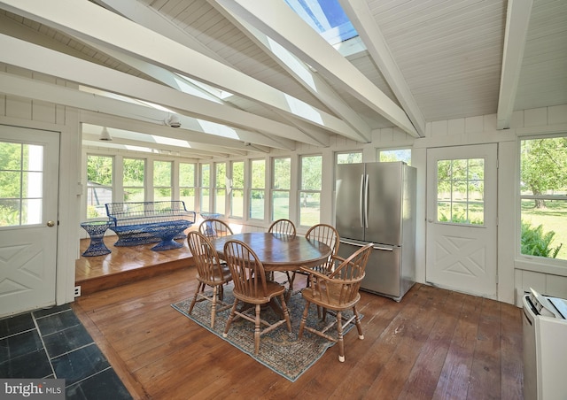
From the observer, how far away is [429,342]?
2.29 metres

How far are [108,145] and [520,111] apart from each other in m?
6.77

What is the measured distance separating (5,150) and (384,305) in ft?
14.5

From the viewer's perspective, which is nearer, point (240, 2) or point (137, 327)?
point (240, 2)

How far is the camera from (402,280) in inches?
126

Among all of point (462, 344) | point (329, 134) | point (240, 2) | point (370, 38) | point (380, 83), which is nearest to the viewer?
point (240, 2)

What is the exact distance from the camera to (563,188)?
112 inches

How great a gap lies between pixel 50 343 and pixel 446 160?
4854 mm

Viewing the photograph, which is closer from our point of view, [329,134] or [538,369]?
[538,369]

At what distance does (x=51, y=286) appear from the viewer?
9.27 ft

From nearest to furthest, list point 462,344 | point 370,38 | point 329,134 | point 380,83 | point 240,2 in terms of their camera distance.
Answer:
point 240,2 → point 370,38 → point 462,344 → point 380,83 → point 329,134

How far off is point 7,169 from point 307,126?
3.63 metres

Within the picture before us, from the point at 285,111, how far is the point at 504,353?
2.94m

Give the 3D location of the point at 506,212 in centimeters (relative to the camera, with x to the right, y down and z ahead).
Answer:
(274, 16, 310)

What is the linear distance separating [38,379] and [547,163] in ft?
17.2

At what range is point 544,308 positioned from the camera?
1356mm

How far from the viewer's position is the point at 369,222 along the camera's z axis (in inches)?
131

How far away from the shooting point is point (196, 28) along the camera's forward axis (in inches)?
99.8

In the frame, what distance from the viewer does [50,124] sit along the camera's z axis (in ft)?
8.89

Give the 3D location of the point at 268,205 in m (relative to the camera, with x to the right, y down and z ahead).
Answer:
(-0.32, 0.13, 5.56)

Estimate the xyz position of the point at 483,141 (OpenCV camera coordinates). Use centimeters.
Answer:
(256, -76, 323)

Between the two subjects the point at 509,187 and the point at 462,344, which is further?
the point at 509,187

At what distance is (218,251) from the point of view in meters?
2.54
